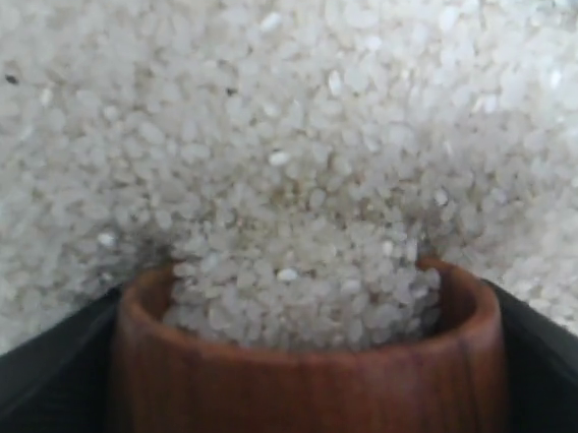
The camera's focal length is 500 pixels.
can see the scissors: No.
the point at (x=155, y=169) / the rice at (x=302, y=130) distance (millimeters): 34
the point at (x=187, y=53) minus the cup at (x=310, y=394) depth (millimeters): 37
